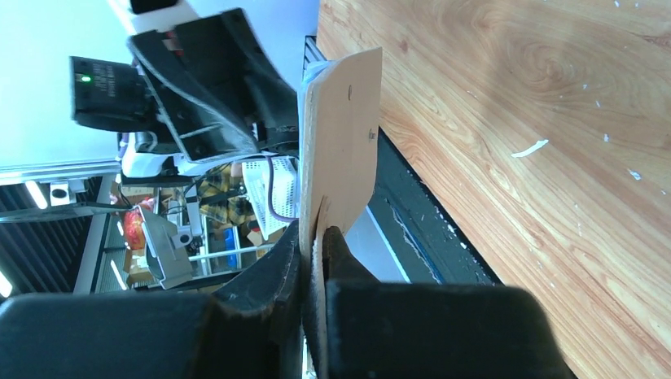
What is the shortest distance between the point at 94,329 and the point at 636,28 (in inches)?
10.27

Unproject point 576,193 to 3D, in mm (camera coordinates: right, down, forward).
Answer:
(158, 3, 230)

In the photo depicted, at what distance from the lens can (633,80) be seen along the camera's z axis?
19.1cm

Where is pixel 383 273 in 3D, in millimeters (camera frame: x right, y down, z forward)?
(73, 126, 526)

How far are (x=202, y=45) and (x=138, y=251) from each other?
4379 mm

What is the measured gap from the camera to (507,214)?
287 millimetres

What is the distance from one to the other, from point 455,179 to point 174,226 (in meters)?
0.858

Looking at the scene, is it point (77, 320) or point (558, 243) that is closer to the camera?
point (77, 320)

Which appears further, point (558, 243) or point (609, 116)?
point (558, 243)

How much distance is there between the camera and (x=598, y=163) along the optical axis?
21.4 cm

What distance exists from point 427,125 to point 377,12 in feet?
0.612

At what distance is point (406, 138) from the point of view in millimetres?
426

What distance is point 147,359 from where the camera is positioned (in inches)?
1.16

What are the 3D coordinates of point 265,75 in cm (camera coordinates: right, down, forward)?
(-5.6, -9.0, 27.3)

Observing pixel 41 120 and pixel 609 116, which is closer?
pixel 609 116

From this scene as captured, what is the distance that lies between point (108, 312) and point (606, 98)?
0.258m

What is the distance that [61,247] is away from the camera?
3687 millimetres

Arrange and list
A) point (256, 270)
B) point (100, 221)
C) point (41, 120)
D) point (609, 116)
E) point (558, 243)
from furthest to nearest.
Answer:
point (100, 221)
point (41, 120)
point (558, 243)
point (609, 116)
point (256, 270)

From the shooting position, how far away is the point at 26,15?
588 mm

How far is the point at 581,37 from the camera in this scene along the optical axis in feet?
0.705

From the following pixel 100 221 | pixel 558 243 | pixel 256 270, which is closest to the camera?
pixel 256 270

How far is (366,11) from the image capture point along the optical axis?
0.488 meters

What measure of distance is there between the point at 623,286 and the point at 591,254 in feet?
0.077
